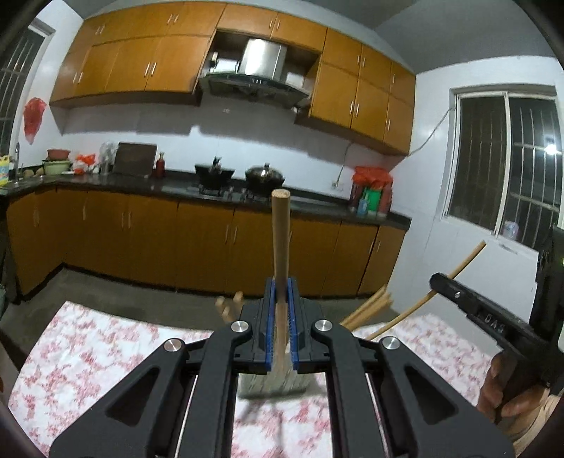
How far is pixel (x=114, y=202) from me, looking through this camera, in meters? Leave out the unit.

1.17

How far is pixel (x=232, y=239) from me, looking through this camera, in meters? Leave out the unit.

1.46

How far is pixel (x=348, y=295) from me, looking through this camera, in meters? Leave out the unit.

1.89

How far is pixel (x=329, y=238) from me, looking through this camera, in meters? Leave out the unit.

1.65

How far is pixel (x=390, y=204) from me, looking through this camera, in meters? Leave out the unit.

2.10

